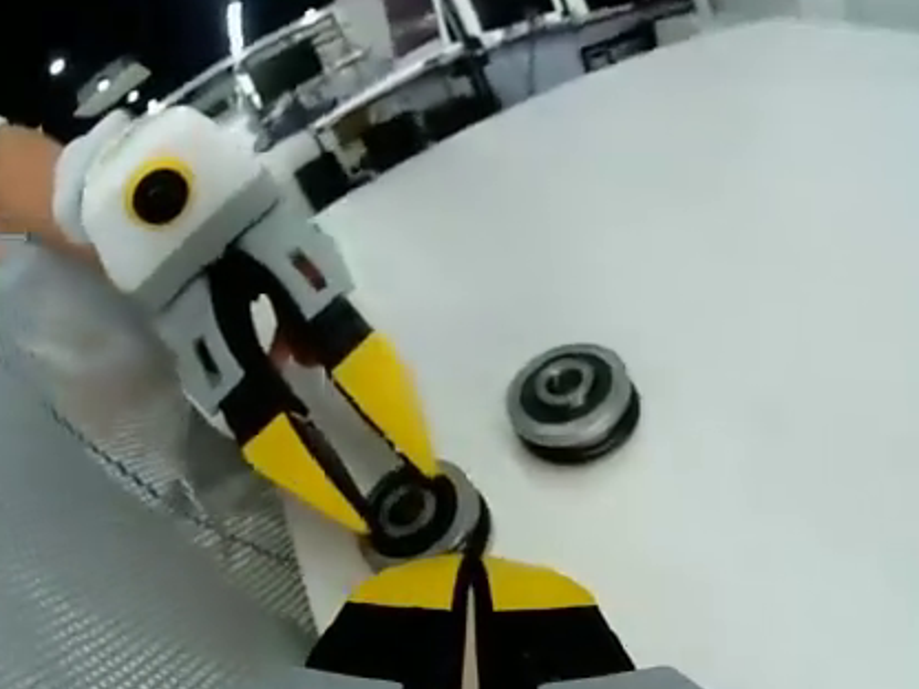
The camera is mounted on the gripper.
Query: Planning a pinch grasp on the small metal wheel @ (571,403): how wide is it?
1: 0.5 inches 2: 0.9 inches 3: 1.6 inches
Result: 3
